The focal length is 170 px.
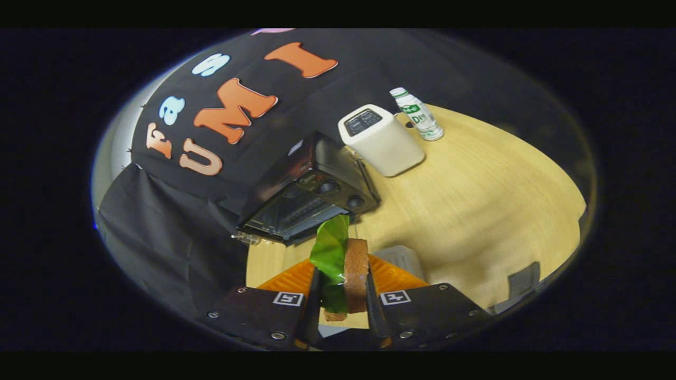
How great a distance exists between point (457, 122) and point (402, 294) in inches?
17.78

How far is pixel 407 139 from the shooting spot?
1.029ft

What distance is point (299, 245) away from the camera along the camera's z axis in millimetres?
507

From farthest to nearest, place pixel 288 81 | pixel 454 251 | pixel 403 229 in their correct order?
pixel 288 81 → pixel 403 229 → pixel 454 251

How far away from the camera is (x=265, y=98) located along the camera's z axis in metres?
0.48

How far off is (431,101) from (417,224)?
0.57 m

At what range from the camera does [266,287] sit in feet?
0.27

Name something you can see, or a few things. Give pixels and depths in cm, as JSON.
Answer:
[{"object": "pale wood-grain tabletop", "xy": [485, 200], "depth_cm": 21.1}, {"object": "green lettuce-like leaf", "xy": [338, 267], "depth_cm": 11.0}]

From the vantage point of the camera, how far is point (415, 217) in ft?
0.98

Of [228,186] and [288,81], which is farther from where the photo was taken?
[228,186]

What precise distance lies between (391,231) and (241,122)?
0.69m

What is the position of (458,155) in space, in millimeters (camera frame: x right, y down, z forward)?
(236, -97, 289)

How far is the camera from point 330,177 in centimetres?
28.4

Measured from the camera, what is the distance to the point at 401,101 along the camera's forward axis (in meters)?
0.30

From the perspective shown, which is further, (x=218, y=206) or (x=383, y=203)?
(x=218, y=206)

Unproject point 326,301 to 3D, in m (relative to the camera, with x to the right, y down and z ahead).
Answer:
(-0.012, 0.086, 0.102)

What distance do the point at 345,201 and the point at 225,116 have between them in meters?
0.63

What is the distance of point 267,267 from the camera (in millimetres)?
569
